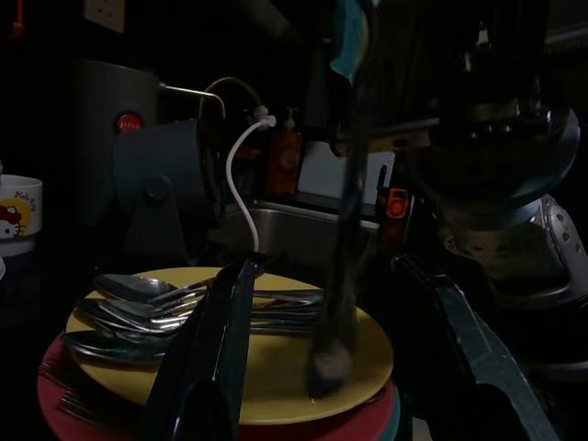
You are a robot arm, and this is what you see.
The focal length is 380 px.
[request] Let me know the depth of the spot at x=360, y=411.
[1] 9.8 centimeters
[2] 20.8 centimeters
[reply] 2
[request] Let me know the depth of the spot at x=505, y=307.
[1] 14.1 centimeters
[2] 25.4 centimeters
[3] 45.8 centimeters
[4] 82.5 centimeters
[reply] 2
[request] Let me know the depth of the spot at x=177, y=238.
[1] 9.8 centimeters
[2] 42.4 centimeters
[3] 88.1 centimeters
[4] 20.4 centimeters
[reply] 2
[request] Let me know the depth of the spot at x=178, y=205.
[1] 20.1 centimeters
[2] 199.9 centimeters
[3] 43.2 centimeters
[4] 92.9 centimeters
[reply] 3
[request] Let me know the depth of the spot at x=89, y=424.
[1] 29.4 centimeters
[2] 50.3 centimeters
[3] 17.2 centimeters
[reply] 3
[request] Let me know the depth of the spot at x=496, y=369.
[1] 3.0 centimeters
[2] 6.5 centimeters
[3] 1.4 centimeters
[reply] 2
